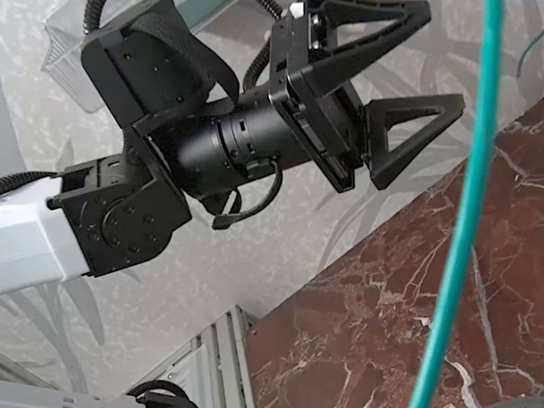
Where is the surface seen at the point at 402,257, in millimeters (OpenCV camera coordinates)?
(168, 66, 675)

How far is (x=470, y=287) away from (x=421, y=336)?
0.07 meters

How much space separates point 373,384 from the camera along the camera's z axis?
1.843ft

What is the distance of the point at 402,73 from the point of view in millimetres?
745

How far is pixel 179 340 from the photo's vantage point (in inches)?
33.90

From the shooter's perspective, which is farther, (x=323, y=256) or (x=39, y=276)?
(x=323, y=256)

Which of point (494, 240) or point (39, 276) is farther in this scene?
point (494, 240)

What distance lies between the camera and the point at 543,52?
0.76 m

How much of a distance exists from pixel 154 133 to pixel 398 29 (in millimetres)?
176

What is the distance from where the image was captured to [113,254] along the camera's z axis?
0.40m

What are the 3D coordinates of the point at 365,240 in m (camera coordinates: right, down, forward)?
(0.133, 0.050, 0.751)

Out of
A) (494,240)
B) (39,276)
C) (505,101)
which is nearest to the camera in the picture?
(39,276)

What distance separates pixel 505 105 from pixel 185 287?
1.744ft

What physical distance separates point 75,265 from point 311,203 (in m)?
0.45

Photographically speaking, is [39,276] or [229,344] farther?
[229,344]

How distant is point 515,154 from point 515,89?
0.468 ft

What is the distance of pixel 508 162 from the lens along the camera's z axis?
0.67 meters

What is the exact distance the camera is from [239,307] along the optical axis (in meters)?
0.85

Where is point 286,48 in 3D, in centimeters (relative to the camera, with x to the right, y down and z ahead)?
(1.2, -8.6, 35.7)

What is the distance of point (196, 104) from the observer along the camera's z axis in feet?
1.29

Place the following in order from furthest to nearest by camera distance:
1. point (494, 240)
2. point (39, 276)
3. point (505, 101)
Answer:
1. point (505, 101)
2. point (494, 240)
3. point (39, 276)

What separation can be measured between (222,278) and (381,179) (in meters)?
0.47

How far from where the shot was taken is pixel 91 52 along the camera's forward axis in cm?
37.5
